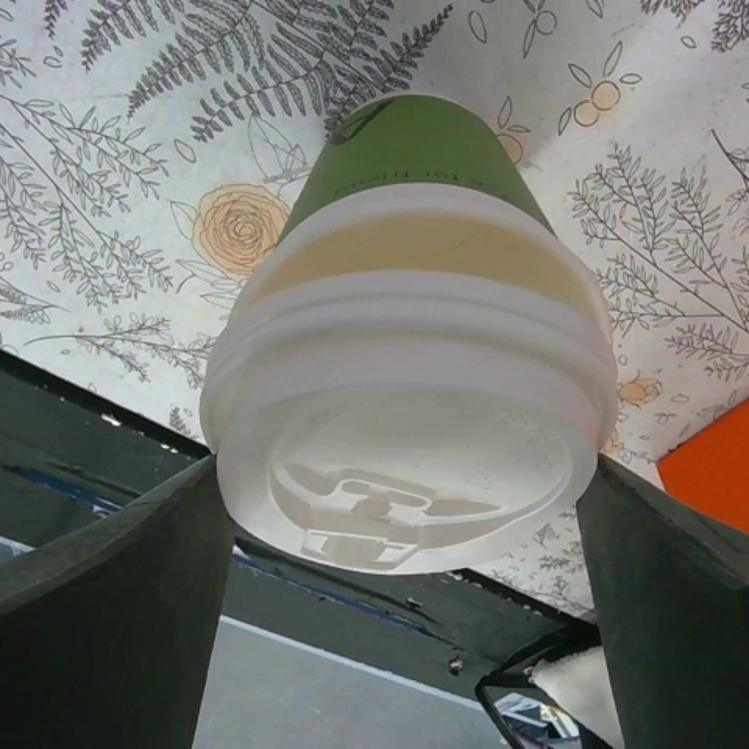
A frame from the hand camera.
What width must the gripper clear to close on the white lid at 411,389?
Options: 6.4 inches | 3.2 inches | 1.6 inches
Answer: 3.2 inches
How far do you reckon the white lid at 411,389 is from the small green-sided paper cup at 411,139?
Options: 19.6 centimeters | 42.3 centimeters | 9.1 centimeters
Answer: 9.1 centimeters
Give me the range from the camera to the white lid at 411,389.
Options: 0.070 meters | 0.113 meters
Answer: 0.113 meters
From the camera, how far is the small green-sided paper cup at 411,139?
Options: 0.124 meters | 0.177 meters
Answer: 0.177 meters
